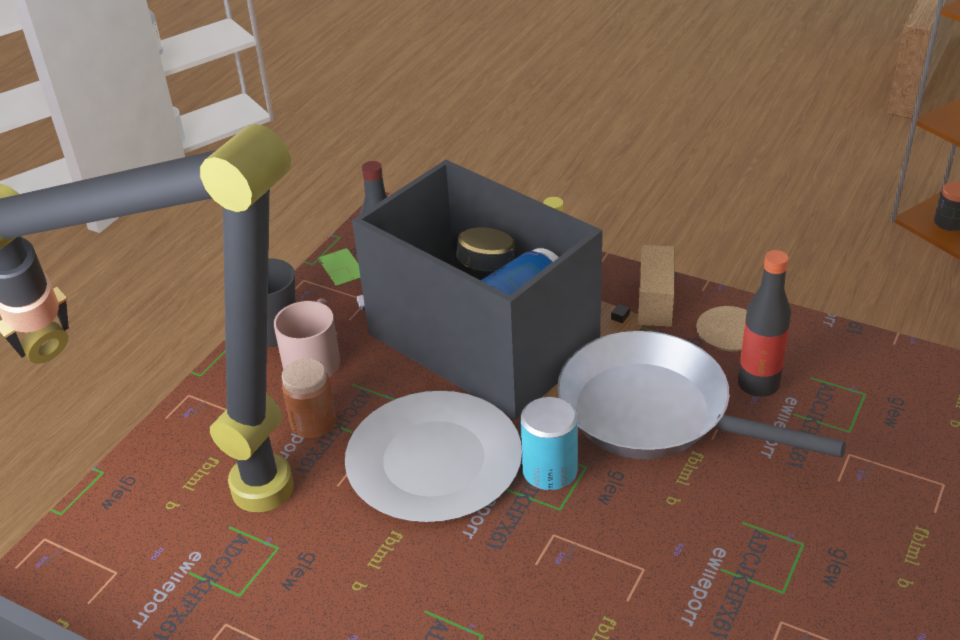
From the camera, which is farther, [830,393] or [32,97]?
[32,97]

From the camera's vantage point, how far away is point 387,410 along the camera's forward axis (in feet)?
5.595

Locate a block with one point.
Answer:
[620,313]

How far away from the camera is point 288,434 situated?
1697 millimetres

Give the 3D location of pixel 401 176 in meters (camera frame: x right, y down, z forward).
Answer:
(-0.224, -0.409, 3.377)

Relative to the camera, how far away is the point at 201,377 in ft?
5.897

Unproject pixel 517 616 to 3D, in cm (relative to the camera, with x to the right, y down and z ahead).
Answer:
(4.6, 36.1, 144.3)

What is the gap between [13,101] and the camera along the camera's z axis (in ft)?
10.707

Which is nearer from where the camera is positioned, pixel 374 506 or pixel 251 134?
pixel 251 134

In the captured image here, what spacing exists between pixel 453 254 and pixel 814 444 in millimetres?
666

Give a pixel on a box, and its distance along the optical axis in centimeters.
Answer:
(656, 285), 180.5 centimeters

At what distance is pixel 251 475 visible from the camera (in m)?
1.563

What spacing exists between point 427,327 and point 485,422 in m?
0.165

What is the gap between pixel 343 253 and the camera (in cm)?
201.5

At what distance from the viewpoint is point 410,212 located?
179.2 centimetres

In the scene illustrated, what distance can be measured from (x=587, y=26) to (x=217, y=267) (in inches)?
64.49

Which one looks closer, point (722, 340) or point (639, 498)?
point (639, 498)

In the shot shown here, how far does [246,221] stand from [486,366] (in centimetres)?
52.4

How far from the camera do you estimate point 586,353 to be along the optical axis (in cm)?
174.2
